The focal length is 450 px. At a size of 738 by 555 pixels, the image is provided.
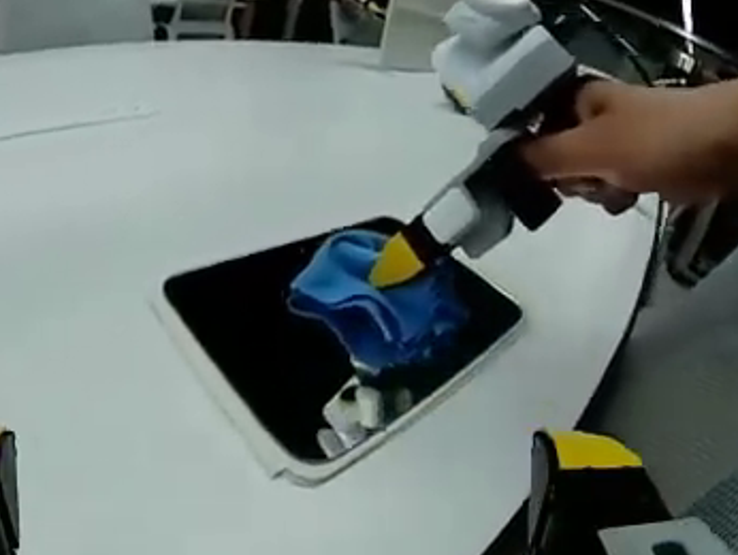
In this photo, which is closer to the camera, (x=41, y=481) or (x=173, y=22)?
(x=41, y=481)

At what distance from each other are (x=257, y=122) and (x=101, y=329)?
433mm

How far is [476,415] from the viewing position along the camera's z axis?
0.860 ft

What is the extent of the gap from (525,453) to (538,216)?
5.35 inches

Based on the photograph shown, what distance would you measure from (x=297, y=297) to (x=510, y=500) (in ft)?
0.60

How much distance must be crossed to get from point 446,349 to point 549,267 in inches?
8.07

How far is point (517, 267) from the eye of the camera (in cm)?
42.3

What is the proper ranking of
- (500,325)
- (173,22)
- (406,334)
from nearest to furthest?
(406,334)
(500,325)
(173,22)

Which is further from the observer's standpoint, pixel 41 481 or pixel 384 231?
pixel 384 231

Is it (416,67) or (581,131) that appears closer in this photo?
(581,131)

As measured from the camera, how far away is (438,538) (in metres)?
0.19

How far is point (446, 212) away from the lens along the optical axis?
0.25 meters

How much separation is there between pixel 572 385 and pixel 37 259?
0.41 m

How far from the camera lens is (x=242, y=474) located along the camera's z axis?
0.633ft

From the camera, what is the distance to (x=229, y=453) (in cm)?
20.0

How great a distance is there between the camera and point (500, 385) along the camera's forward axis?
289 mm

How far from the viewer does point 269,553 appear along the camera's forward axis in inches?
6.52

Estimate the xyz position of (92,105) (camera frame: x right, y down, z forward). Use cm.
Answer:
(-39.2, -25.3, 53.3)

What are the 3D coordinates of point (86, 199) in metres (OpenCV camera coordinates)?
(-0.249, -0.069, 0.341)

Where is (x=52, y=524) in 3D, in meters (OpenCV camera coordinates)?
(-0.128, 0.111, 0.138)

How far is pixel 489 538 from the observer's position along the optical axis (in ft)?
0.64

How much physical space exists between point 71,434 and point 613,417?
0.34m

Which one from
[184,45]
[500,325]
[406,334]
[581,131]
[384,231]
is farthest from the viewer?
[184,45]
